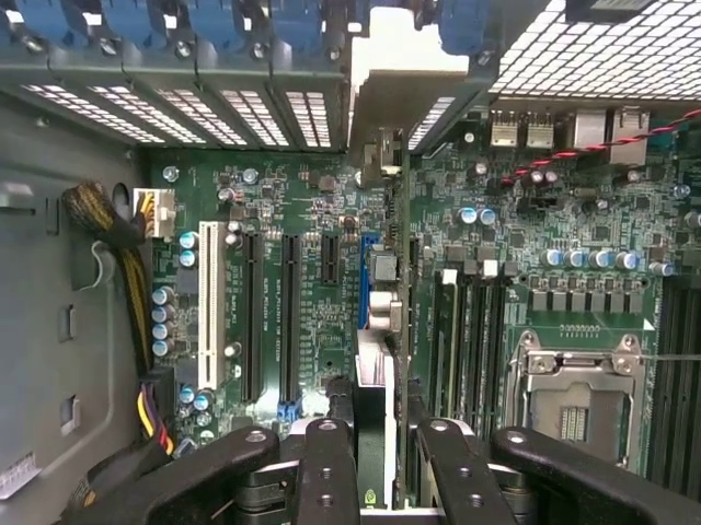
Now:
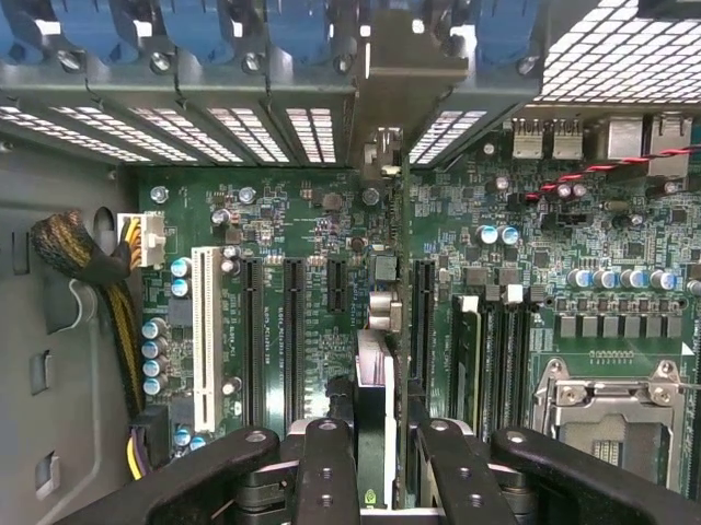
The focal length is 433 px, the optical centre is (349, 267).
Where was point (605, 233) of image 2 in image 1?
[575, 217]
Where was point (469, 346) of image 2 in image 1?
[448, 315]
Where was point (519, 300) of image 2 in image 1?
[494, 274]
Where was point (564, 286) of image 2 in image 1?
[537, 264]
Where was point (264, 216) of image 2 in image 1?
[265, 195]
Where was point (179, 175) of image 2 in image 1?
[188, 156]
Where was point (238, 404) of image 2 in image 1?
[238, 367]
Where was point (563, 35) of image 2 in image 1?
[521, 34]
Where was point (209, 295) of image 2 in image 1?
[214, 265]
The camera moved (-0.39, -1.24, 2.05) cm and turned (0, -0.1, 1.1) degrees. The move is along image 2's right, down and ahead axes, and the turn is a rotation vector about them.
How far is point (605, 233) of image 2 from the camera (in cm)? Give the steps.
In image 1: (575, 217)
Lens distortion: small
Without the rotation = (575, 217) rotated by (0, 0.1, -1.1) degrees = (575, 213)
Parallax in x = 575 − 605 = -30 px
Pixels from centre = 575 − 349 = 226 px
Depth = (focal length × move right − pixels from centre × move ahead) ÷ parallax = (433 × (-0.39) − 226 × 2.05) ÷ (-30) = (-168.87 − 463.3) ÷ (-30) = -632.17 ÷ (-30) = 21.1 cm
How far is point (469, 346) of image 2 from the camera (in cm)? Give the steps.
In image 1: (448, 315)
Lens distortion: small
Without the rotation = (448, 315) rotated by (0, 0.1, -1.1) degrees = (450, 313)
Parallax in y = 313 − 346 = -33 px
Pixels from centre = 313 − 267 = 46 px
Depth = (focal length × move down − pixels from centre × move ahead) ÷ parallax = (433 × (-1.24) − 46 × 2.05) ÷ (-33) = (-536.92 − 94.3) ÷ (-33) = -631.22 ÷ (-33) = 19.1 cm
